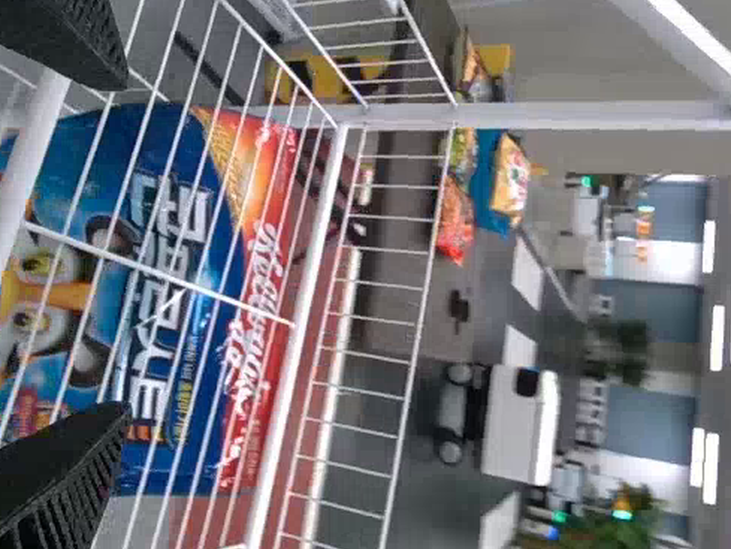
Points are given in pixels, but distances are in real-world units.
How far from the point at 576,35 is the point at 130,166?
144.4cm

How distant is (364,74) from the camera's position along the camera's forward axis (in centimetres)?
163.9

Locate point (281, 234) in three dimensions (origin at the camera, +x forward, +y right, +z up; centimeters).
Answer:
(44.6, -6.3, 3.1)

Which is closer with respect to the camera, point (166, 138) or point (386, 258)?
point (166, 138)

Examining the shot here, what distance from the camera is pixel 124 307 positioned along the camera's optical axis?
37.4 centimetres

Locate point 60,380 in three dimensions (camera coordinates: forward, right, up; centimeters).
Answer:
(38.5, -19.8, -6.9)

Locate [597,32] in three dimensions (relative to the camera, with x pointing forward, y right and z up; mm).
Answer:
(1468, 593, 622)

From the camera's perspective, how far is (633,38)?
1427 millimetres

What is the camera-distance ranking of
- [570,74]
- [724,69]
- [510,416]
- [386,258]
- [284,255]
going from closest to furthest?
[724,69], [284,255], [386,258], [570,74], [510,416]

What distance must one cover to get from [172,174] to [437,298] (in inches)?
39.48

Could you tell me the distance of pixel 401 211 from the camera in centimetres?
109.1

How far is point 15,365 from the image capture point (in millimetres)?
387

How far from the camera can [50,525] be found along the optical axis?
122 millimetres

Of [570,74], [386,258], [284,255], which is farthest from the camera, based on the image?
[570,74]

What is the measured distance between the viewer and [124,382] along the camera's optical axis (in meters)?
0.386

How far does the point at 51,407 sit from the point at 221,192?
0.178 meters

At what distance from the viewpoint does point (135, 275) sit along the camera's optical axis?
37.8 cm

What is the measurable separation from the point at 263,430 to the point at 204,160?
0.204 m

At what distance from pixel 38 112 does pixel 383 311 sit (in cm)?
85.1

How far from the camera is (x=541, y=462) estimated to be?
362.2cm

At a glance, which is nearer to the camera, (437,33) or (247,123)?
(247,123)

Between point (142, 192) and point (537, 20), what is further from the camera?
point (537, 20)

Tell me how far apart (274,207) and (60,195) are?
0.472 feet
